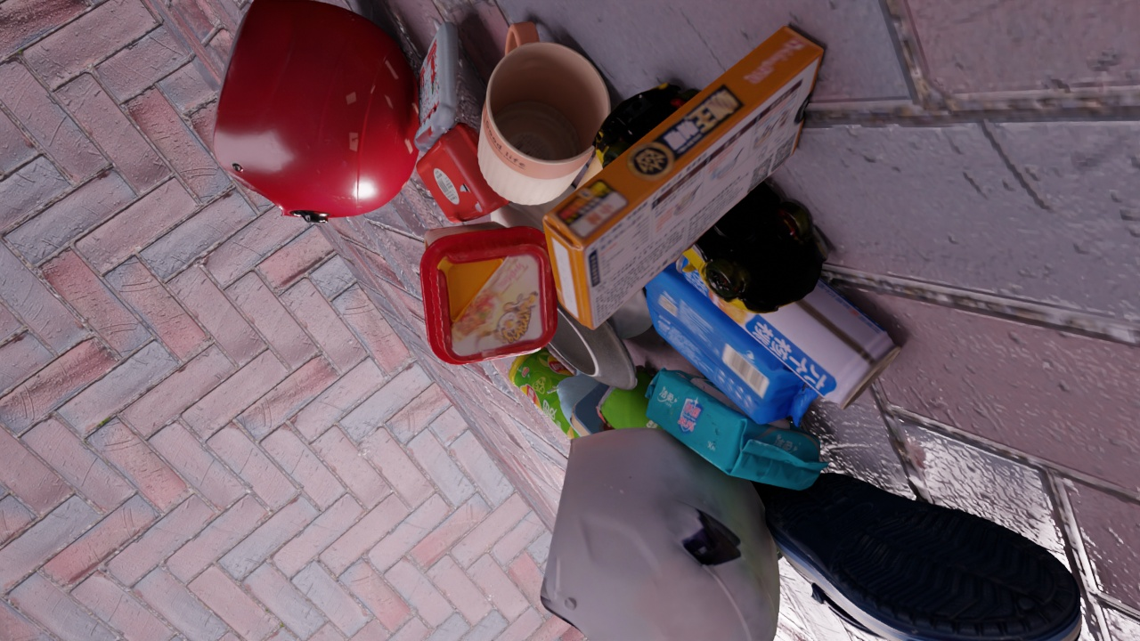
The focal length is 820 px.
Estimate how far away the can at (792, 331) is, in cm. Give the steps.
Edge pixels: (687, 249), (860, 395)
Actual size ~ 13.8 cm
Apparent size = sqrt((860 - 687)**2 + (395 - 249)**2) = 226 px
Distance from the camera = focal length * actual size / apparent size = 820 * 13.8 / 226 = 50.1 cm
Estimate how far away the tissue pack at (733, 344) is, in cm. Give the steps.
Edge pixels: (648, 283), (800, 421)
Actual size ~ 14.5 cm
Apparent size = sqrt((800 - 648)**2 + (421 - 283)**2) = 205 px
Distance from the camera = focal length * actual size / apparent size = 820 * 14.5 / 205 = 58.0 cm
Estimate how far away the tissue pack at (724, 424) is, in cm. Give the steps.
Edge pixels: (645, 394), (817, 477)
Actual size ~ 15.3 cm
Apparent size = sqrt((817 - 645)**2 + (477 - 394)**2) = 191 px
Distance from the camera = focal length * actual size / apparent size = 820 * 15.3 / 191 = 65.7 cm
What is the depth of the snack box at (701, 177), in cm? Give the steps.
Edge pixels: (555, 285), (823, 55)
Actual size ~ 16.6 cm
Apparent size = sqrt((823 - 555)**2 + (285 - 55)**2) = 353 px
Distance from the camera = focal length * actual size / apparent size = 820 * 16.6 / 353 = 38.6 cm
